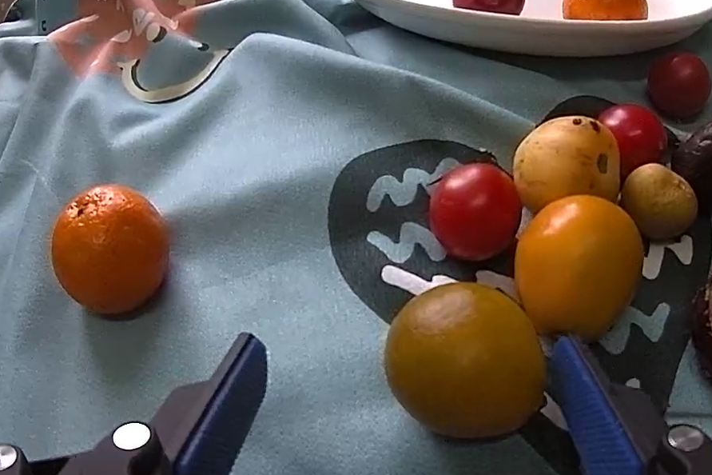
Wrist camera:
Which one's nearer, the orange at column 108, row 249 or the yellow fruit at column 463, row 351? The yellow fruit is in front.
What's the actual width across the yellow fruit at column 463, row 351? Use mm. Close to 38 millimeters.
